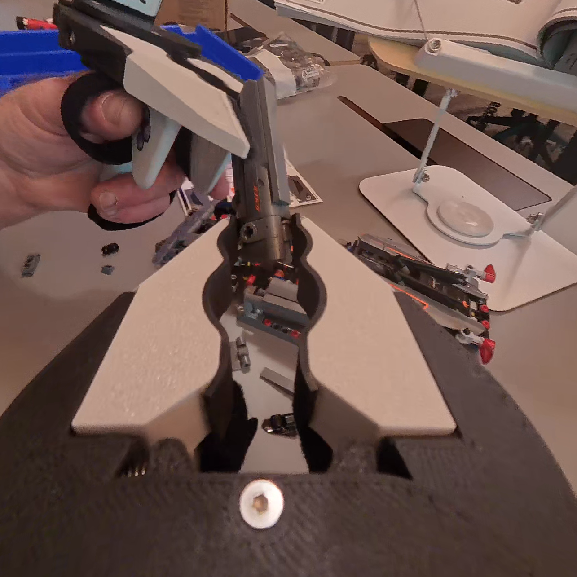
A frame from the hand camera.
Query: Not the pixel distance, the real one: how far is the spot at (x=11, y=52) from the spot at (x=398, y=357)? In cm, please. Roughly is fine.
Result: 61 cm
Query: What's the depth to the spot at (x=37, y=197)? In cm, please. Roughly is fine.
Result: 22 cm
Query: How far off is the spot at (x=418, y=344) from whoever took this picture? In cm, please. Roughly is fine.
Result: 8 cm
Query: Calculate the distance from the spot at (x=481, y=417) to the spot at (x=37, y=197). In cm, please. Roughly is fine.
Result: 26 cm
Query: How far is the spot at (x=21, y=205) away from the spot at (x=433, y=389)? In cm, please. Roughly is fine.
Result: 27 cm
